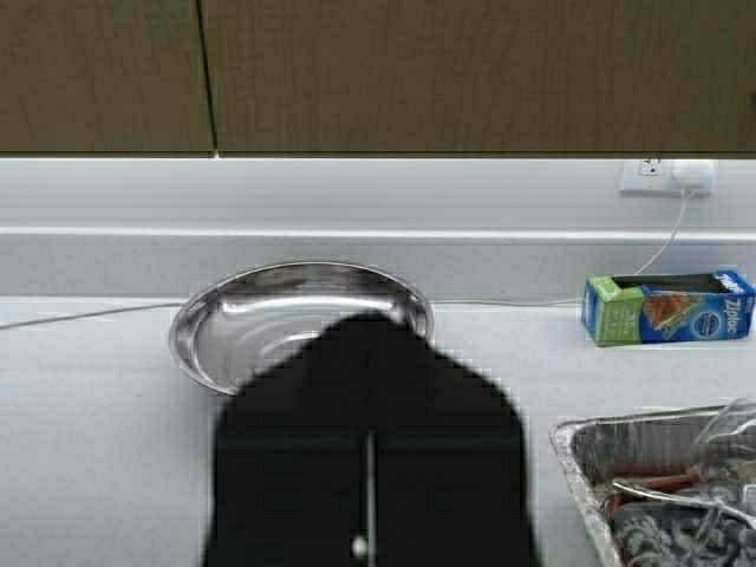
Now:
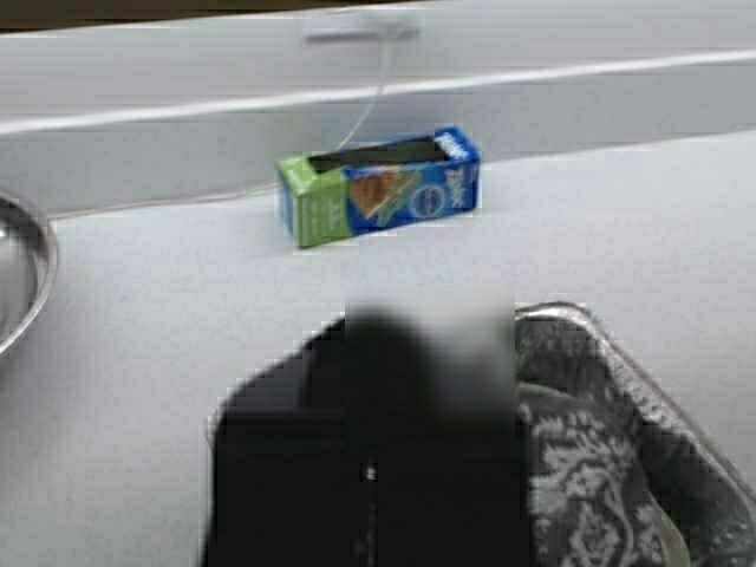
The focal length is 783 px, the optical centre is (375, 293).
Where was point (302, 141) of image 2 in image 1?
[605, 268]
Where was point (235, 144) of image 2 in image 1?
[555, 264]
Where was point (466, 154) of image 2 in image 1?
[742, 290]
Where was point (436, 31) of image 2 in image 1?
[724, 195]
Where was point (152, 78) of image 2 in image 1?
[506, 210]
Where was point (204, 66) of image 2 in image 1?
[544, 205]
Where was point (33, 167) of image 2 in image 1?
[411, 263]
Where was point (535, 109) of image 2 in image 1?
out of view
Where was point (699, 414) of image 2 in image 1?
out of view
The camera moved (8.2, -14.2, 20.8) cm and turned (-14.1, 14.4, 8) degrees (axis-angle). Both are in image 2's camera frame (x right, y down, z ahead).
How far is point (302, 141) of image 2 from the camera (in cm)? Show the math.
Same point in image 1: (605, 268)
Lens distortion: small
Without the rotation = (605, 268) rotated by (14.1, -14.4, -8) degrees = (388, 56)
Parallax in x = 388 - 302 = 86 px
Pixels from centre = 388 - 375 = 13 px
Depth = (focal length × move right - pixels from centre × move ahead) / parallax = (783 × 8.2 - 13 × 20.8) / 86 = (6420.6 - 270.4) / 86 = 6150.2 / 86 = 71.5 cm
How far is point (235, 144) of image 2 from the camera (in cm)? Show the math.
Same point in image 1: (555, 264)
Lens distortion: small
Without the rotation = (555, 264) rotated by (14.1, -14.4, -8) degrees = (339, 56)
Parallax in x = 339 - 235 = 104 px
Pixels from centre = 339 - 375 = -36 px
Depth = (focal length × move right - pixels from centre × move ahead) / parallax = (783 × 8.2 - (-36) × 20.8) / 104 = (6420.6 - (-748.8)) / 104 = 7169.4 / 104 = 68.9 cm
